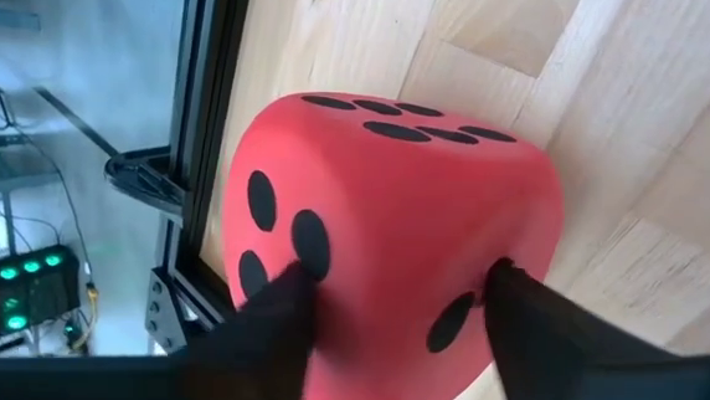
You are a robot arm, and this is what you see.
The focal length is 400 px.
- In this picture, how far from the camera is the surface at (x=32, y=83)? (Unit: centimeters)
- ~179 cm
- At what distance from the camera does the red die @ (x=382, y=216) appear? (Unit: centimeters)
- ~8 cm
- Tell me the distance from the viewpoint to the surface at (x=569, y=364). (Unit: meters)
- ~0.06 m
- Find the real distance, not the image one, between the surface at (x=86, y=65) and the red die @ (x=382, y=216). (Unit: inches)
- ~74 in
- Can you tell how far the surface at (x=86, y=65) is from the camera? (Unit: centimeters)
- ~155 cm
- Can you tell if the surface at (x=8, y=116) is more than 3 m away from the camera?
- no
